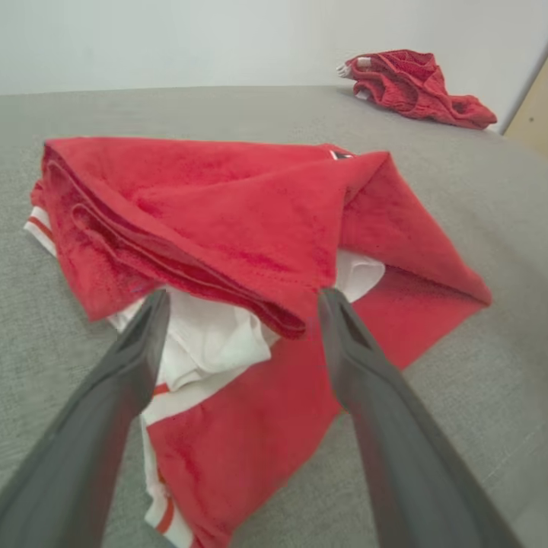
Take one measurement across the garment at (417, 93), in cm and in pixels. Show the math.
Physical size ~ 7.9 cm
Opposite edges: (413, 117), (424, 53)
Size in the image = sqrt((424 - 413)**2 + (117 - 53)**2) = 65 px
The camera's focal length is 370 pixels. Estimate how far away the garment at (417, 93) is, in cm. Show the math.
Depth = focal length * physical size / size in the image = 370 * 7.9 / 65 = 45.0 cm
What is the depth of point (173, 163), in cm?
18.0
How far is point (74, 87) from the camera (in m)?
0.53
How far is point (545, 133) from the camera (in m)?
1.13
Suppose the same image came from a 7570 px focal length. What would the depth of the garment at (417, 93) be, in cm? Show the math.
Depth = focal length * physical size / size in the image = 7570 * 7.9 / 65 = 920.0 cm
